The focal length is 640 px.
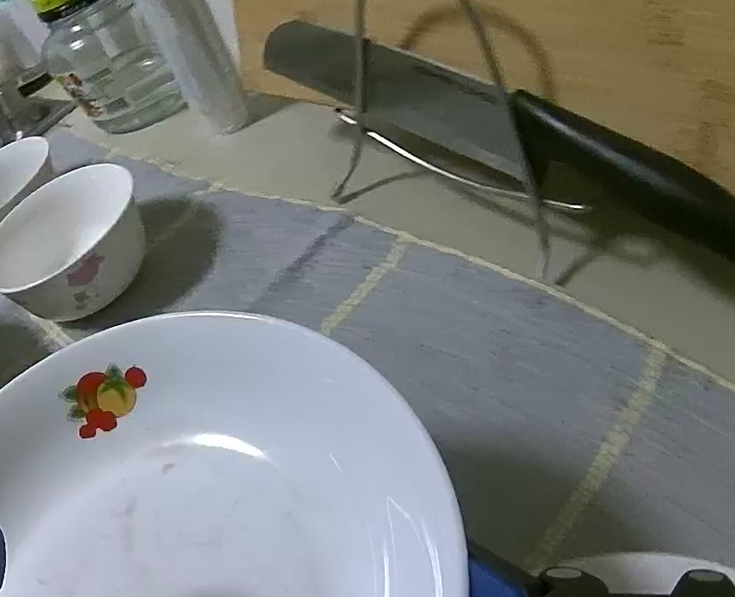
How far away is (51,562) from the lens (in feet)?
0.508

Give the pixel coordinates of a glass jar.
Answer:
(115, 51)

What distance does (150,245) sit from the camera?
15.65 inches

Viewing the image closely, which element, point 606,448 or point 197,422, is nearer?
point 197,422

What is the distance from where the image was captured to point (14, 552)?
15.6cm

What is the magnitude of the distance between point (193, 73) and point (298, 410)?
0.360 m

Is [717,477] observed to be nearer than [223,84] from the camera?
Yes

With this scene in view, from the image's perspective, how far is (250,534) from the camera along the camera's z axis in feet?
0.496

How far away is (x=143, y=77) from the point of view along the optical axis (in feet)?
1.641

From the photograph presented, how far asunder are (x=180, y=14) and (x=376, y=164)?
173mm

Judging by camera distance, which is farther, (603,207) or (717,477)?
(603,207)

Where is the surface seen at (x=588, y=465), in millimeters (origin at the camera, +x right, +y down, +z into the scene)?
(88, 61, 235)

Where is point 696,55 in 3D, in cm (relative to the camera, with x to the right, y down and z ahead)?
(13.1, -9.4, 21.6)

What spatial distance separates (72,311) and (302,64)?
19.2 cm

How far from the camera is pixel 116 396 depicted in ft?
0.577

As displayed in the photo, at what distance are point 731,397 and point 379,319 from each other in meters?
0.167

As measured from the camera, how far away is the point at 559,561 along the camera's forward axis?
21.2 cm

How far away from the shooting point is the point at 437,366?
0.285 meters
